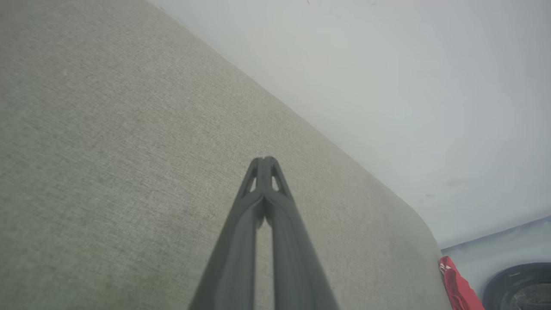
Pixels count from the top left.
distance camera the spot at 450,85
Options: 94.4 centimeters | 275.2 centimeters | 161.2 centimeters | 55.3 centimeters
55.3 centimeters
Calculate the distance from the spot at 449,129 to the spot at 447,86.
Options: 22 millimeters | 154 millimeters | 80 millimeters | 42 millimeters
154 millimeters
